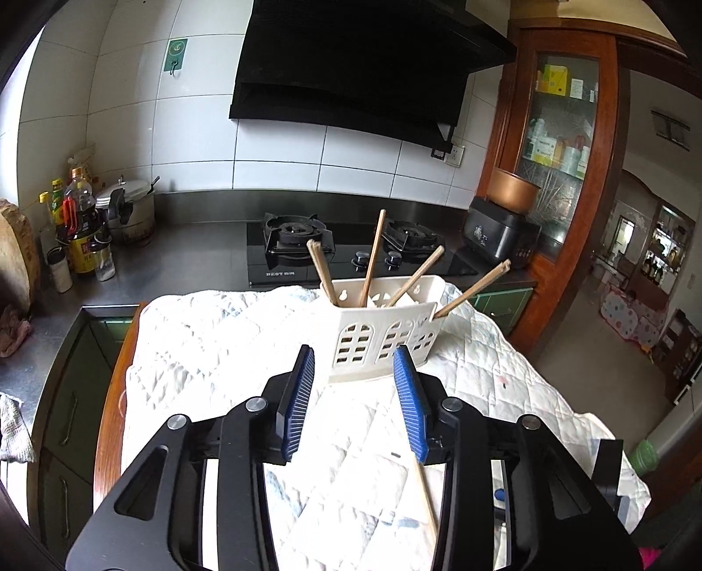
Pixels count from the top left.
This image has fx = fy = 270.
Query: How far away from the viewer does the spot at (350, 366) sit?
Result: Maybe 36.8 cm.
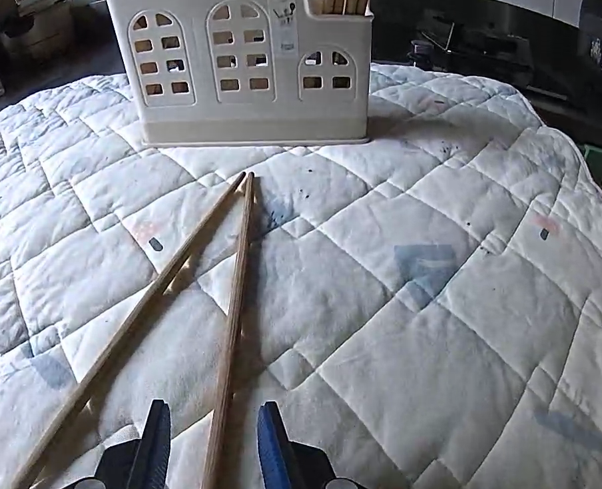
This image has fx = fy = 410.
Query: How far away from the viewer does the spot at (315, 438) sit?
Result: Maybe 14.6 cm.
